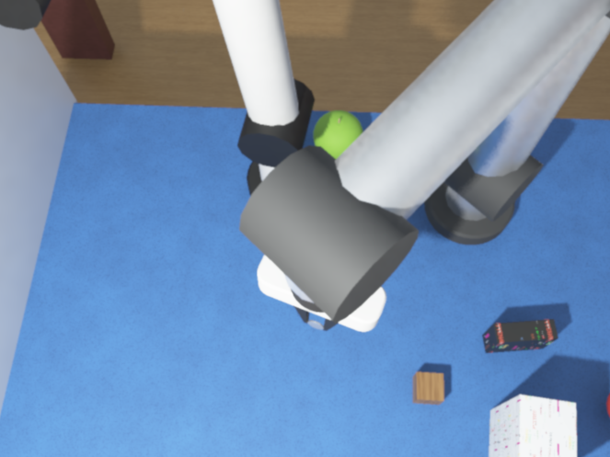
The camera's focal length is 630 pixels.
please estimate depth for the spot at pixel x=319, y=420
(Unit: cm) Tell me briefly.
Roughly 90.2 cm.
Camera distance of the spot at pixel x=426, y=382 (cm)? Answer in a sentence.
I'd say 88.3 cm.
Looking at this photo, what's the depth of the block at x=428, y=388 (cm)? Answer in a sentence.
It's roughly 88.0 cm from the lens.
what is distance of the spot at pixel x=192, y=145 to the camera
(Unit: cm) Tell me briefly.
About 108.8 cm from the camera.
